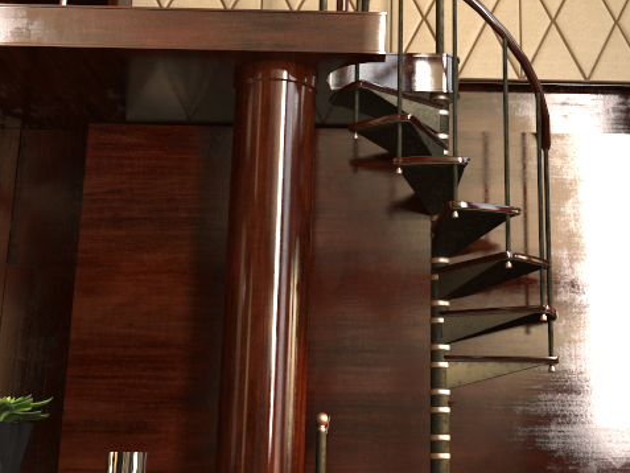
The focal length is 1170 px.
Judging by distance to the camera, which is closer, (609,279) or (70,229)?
(609,279)

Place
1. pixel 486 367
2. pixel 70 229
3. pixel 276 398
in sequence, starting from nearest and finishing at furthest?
pixel 276 398, pixel 486 367, pixel 70 229

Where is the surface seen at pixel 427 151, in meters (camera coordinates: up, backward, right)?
(0.33, -4.48, 0.43)

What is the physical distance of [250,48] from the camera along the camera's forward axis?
4262 mm

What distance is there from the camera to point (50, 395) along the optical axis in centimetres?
507

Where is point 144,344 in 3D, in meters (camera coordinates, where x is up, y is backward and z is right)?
(-0.40, -4.55, -0.64)

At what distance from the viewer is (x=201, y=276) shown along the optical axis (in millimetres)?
4590

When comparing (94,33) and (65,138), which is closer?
(94,33)

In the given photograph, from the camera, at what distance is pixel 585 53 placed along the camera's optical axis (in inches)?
209

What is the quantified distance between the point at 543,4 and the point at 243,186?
194 cm

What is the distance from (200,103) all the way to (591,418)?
6.60 ft

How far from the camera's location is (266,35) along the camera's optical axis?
4.27 metres

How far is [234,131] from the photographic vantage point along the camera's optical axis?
4.40m

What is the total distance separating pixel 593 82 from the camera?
5.30 metres

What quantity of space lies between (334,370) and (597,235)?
1154 millimetres

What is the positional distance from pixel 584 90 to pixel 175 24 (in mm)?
2080

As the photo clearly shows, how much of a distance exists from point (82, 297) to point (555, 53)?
93.6 inches

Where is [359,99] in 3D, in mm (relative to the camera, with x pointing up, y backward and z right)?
(535, -4559, 175)

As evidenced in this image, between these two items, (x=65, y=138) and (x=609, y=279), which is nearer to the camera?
(x=609, y=279)

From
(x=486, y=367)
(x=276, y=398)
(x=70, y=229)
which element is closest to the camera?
(x=276, y=398)

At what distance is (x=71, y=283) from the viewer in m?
5.17

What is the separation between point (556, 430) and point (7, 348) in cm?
233

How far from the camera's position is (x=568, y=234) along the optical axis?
4.57 m
